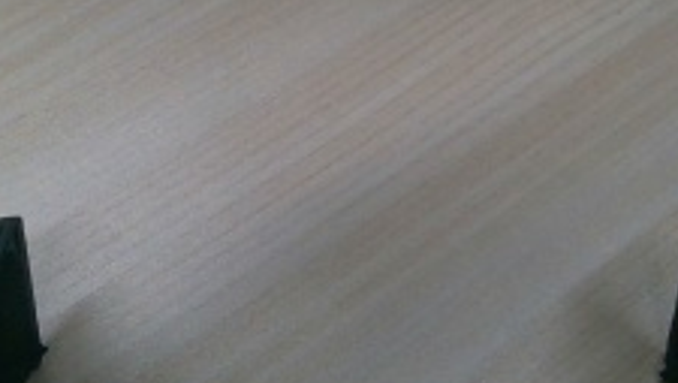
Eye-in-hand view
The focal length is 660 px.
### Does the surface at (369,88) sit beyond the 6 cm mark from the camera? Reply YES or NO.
YES

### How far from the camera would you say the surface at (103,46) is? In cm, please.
~12.5 cm

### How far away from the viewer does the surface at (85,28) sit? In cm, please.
~12.7 cm

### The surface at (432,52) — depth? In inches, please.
~5.0 in

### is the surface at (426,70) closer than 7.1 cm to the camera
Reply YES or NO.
NO

